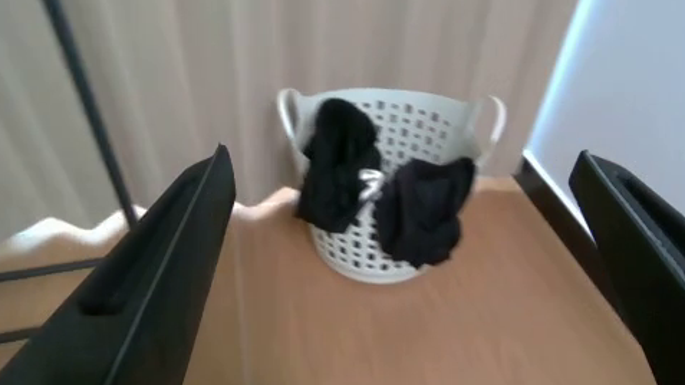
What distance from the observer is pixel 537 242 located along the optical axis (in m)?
1.212

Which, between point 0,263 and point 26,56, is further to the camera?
point 0,263

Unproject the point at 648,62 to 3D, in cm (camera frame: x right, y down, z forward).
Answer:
(61.2, -26.0, 89.3)

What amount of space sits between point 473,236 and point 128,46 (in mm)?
905

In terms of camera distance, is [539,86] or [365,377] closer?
[365,377]

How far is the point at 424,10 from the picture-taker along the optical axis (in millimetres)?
993

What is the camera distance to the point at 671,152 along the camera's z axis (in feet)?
2.848

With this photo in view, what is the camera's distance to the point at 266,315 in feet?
3.350

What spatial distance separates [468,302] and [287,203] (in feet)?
1.778

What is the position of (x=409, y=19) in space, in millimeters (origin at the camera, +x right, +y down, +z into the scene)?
(147, -375, 1002)

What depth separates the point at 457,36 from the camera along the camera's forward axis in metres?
1.049

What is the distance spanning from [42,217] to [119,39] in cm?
53.9

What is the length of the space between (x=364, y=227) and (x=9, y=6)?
741 millimetres

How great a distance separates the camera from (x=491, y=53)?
3.539 feet

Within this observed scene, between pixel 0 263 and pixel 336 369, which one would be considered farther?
pixel 0 263

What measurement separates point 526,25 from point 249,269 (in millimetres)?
862

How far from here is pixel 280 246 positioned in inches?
46.25

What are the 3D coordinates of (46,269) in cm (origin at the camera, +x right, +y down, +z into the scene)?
(-66.3, 17.3, 108.3)

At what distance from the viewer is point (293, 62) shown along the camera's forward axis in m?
1.032

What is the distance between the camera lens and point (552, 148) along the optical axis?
1.220m

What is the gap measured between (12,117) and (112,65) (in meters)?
0.238
